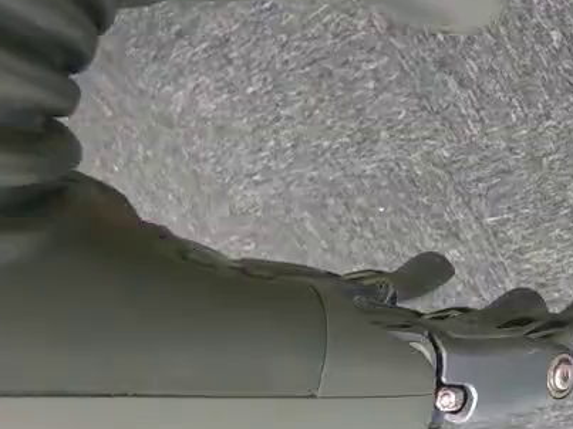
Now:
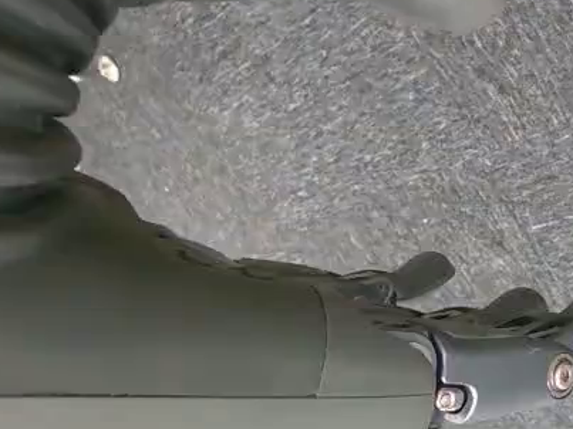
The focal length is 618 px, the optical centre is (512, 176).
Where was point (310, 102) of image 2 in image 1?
[269, 87]
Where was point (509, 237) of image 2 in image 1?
[465, 229]
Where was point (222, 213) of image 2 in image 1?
[174, 194]
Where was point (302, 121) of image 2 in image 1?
[260, 105]
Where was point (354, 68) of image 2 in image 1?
[314, 54]
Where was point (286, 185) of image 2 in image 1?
[242, 168]
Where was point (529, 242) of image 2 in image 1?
[484, 233]
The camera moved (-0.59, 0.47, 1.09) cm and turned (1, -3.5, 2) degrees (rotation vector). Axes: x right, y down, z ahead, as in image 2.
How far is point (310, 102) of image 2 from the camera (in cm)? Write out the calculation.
Match in image 1: (269, 87)
Lens distortion: small
With the camera's turn undone = (269, 87) rotated by (-1, 3.5, -2) degrees = (309, 107)
Disparity in y = 107 - 102 = 5 px, too small to triangulate
Depth by eye ≈ 84.6 cm
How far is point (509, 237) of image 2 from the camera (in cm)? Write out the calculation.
Match in image 1: (465, 229)
Lens distortion: small
With the camera's turn undone = (465, 229) rotated by (-1, 3.5, -2) degrees = (505, 241)
Disparity in x = 505 - 509 = -4 px, too small to triangulate
Depth by eye ≈ 78.6 cm
